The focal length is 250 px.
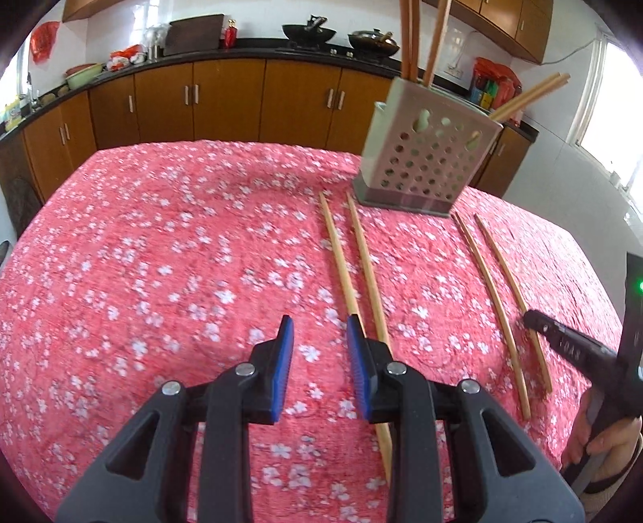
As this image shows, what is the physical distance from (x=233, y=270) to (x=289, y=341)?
0.292 feet

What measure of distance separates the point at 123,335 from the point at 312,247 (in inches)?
6.39

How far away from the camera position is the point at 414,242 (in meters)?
0.237

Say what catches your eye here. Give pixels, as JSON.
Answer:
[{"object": "brown sticks", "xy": [414, 36]}]

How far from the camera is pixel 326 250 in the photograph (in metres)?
0.205

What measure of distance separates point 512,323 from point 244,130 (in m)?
1.364

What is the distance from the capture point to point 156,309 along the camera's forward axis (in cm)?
13.9

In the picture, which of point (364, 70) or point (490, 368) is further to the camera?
point (364, 70)

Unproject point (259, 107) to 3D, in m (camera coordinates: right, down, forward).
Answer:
(-0.315, -0.793, 1.055)

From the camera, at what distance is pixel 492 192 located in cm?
156.9

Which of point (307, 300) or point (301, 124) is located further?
point (301, 124)

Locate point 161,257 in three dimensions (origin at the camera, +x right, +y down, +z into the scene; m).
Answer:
(-0.126, -0.004, 0.167)

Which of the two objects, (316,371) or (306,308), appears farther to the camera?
(306,308)

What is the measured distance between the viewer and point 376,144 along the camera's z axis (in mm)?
221

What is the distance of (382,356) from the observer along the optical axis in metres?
0.087

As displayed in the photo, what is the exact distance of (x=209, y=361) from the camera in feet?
0.418

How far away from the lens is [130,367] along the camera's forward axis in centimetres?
10.9

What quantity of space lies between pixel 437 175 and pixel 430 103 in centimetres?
8.6
